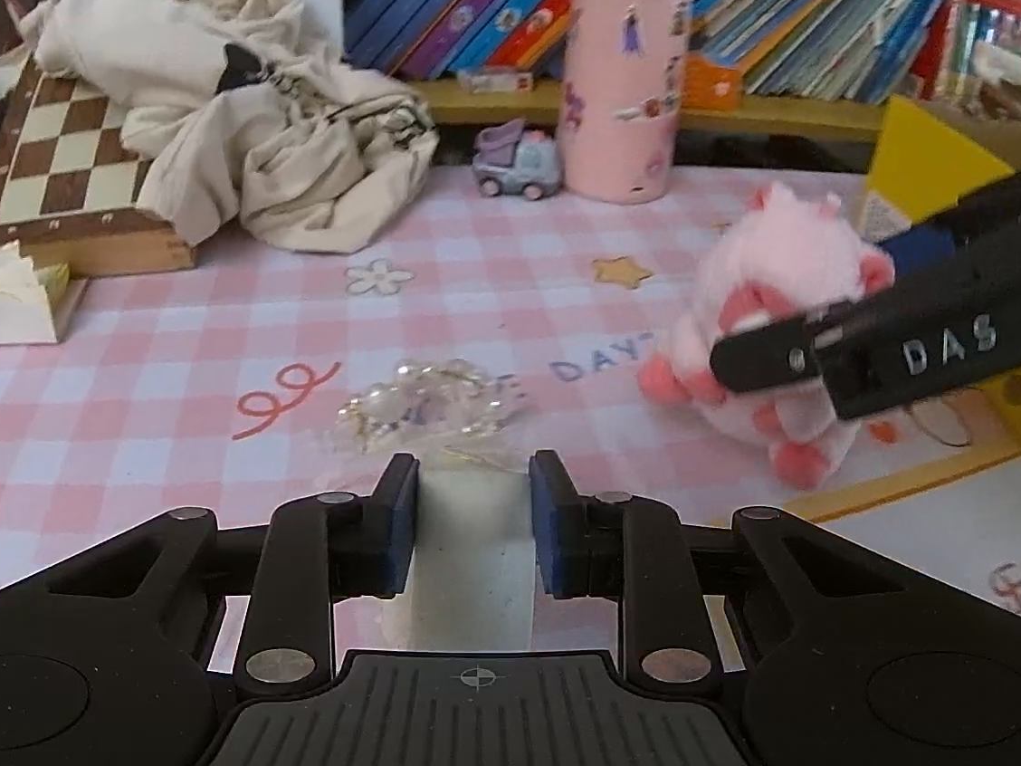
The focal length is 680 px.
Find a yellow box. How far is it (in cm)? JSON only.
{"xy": [939, 155], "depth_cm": 34.1}
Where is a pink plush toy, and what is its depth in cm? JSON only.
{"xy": [793, 253], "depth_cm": 18.3}
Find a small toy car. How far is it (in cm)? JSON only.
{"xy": [511, 163], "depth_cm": 46.1}
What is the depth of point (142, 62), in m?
0.330
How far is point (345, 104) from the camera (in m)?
0.426
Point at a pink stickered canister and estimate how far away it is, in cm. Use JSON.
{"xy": [626, 49], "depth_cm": 41.1}
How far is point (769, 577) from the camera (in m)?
0.074
